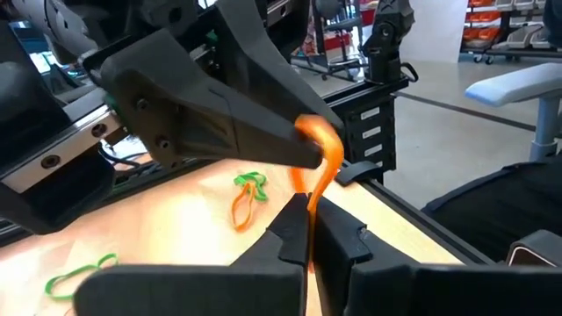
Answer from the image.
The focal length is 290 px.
Report the depth value at the point at column 316, row 60. -> around 3660 millimeters
I'm trying to figure out if the point at column 374, row 97 or the point at column 222, row 22 is closer to the camera. Which? -> the point at column 222, row 22
Say whether the point at column 549, row 253 is located less than 70 millimeters from the camera that shot this. -> no
Estimate the extra distance from the camera to the point at column 15, row 241 compared with the point at column 367, row 247. -> around 370 millimeters
Please determine how far apart the point at column 58, row 283 and the point at column 374, row 97 are. -> around 577 millimeters
How much distance separates the camera from the point at column 58, row 283? -> around 331 millimeters
